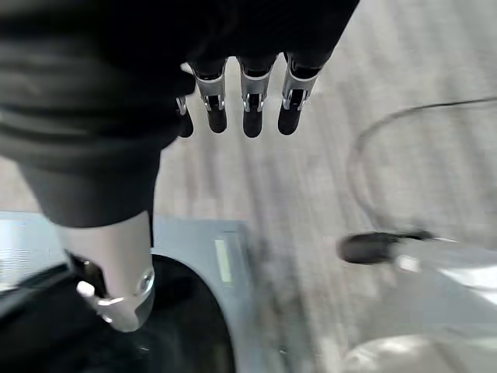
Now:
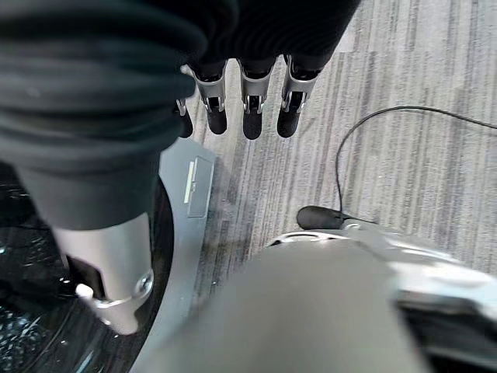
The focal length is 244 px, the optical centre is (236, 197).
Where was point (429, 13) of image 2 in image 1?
[376, 28]
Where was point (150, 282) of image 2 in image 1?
on the gripper
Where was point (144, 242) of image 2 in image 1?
on the gripper
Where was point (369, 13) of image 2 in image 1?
hidden
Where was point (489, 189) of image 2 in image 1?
out of view
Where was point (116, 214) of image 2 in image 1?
on the gripper
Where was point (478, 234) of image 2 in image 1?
out of view
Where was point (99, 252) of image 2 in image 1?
on the gripper
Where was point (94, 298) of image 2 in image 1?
on the gripper
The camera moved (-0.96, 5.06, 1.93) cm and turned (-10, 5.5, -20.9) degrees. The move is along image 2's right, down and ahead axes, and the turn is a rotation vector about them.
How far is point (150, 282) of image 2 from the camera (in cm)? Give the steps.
Same point in image 1: it moves with the camera, so can't triangulate
Estimated depth ~ 8.9 cm
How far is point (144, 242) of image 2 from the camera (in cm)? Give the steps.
Same point in image 1: it moves with the camera, so can't triangulate
Estimated depth ~ 7.7 cm
